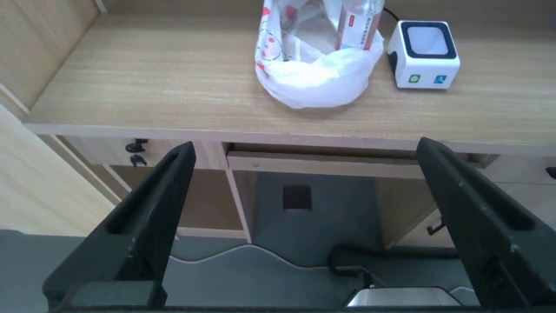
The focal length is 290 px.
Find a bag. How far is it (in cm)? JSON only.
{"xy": [314, 76], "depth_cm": 43.2}
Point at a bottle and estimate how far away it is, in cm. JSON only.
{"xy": [356, 27], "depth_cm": 40.2}
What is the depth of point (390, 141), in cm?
45.9
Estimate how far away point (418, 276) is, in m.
1.02
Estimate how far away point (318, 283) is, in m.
1.01
